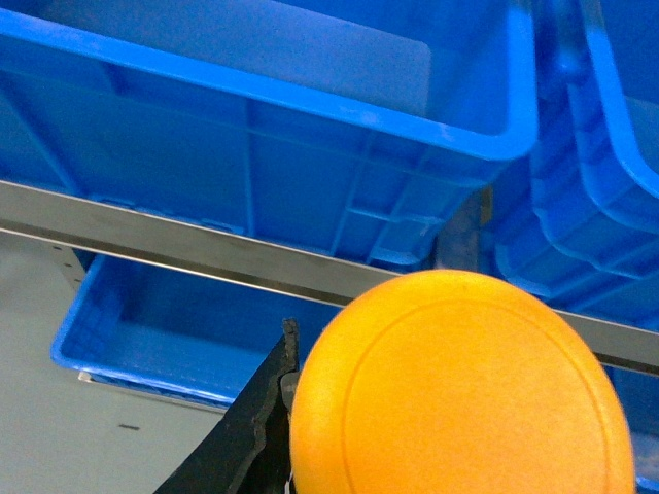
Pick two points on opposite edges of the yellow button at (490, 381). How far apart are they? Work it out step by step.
Real size: about 5.1 cm
Opposite edges: (299, 381), (610, 381)
Size in pixels = 610 - 299 = 311 px
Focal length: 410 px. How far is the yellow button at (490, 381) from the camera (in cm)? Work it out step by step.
Depth = focal length * real size / size in pixels = 410 * 5.1 / 311 = 6.7 cm
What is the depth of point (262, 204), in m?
0.270
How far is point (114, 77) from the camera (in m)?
0.192
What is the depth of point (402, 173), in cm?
21.7
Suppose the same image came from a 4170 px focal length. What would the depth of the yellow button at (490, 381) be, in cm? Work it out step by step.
Depth = focal length * real size / size in pixels = 4170 * 5.1 / 311 = 68.4 cm
